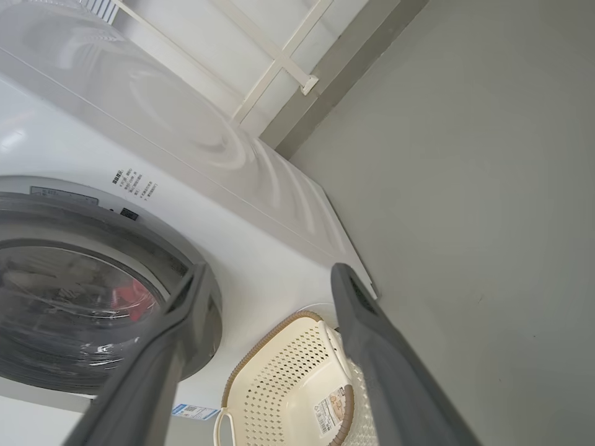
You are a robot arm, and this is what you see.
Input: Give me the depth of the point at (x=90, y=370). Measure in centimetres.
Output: 53.4cm
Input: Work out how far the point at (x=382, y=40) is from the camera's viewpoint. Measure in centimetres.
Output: 100.6cm
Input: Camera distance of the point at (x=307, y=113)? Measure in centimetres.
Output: 108.7cm
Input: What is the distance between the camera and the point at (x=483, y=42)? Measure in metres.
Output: 0.716m
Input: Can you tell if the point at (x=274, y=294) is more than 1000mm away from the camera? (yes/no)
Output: No
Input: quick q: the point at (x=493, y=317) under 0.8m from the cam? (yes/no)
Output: Yes
